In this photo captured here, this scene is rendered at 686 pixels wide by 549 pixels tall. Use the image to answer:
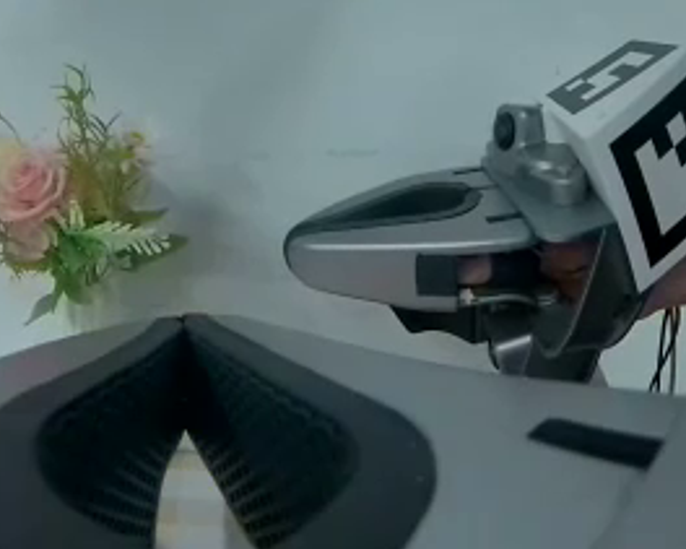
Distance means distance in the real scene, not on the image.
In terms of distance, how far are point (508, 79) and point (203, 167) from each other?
0.300 m

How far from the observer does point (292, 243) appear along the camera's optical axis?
177mm

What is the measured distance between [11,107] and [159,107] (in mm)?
143

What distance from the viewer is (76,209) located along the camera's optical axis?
0.612 ft

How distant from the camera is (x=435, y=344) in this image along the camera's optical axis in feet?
1.466

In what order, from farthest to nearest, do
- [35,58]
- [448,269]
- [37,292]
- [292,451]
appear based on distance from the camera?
[37,292] → [35,58] → [448,269] → [292,451]

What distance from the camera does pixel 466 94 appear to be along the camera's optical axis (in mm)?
357

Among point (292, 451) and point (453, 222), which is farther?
point (453, 222)

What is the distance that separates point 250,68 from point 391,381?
0.935 feet

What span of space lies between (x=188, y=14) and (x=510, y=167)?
10.39 inches

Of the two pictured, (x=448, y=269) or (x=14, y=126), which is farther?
(x=14, y=126)

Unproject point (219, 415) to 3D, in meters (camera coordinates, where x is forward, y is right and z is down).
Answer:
(0.103, -0.029, 0.038)

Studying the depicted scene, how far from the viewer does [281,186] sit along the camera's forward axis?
1.105 feet

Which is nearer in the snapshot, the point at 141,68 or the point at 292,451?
the point at 292,451

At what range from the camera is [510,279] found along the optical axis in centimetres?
17.0

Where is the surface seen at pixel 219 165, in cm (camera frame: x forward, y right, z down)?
(31.4, -10.0, -8.9)

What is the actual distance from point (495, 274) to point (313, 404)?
11.1 cm

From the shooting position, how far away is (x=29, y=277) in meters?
0.300

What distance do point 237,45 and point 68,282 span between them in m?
0.231

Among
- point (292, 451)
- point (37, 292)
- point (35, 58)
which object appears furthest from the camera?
point (37, 292)

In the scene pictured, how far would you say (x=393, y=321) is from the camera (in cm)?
42.0

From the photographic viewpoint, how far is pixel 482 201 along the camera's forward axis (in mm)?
178

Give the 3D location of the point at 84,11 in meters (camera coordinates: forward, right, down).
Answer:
(0.225, -0.204, -0.213)
